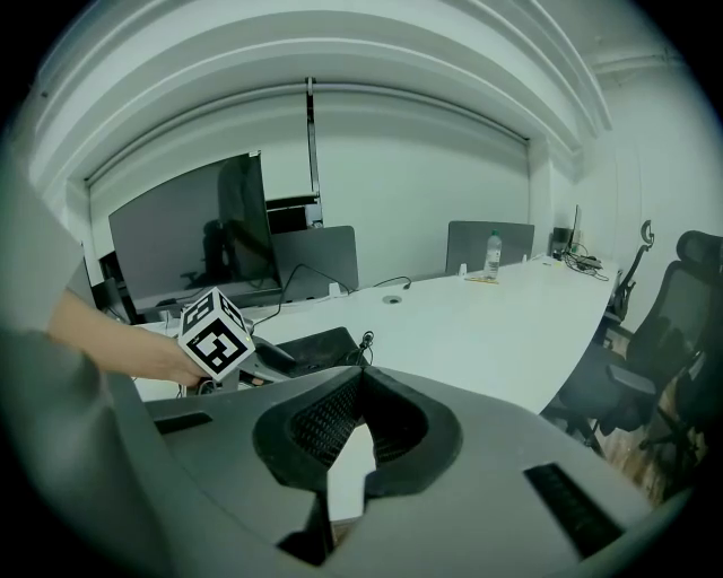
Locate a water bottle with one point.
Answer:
(493, 254)

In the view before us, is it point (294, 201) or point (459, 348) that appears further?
point (294, 201)

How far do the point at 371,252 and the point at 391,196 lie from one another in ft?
1.039

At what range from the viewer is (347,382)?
8.8cm

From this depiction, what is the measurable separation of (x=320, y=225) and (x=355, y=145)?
0.453 meters

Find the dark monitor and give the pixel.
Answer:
(185, 242)

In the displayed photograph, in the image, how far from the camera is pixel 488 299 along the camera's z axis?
20.22 inches

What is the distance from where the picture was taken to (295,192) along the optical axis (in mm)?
742

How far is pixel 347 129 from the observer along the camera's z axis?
68.9cm

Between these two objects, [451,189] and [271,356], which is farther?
[451,189]

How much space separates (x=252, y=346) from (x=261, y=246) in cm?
29.8

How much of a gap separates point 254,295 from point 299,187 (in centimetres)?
58.8

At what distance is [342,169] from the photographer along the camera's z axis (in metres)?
0.754

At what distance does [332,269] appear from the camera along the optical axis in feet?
1.953

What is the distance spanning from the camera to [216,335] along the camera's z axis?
0.151 metres

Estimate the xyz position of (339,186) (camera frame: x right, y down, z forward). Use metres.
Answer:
(-0.112, -0.483, 0.777)

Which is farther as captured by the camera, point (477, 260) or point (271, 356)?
point (477, 260)

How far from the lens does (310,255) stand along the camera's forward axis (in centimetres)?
56.1

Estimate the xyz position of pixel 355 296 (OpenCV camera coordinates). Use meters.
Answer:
(-0.025, 0.045, 0.631)
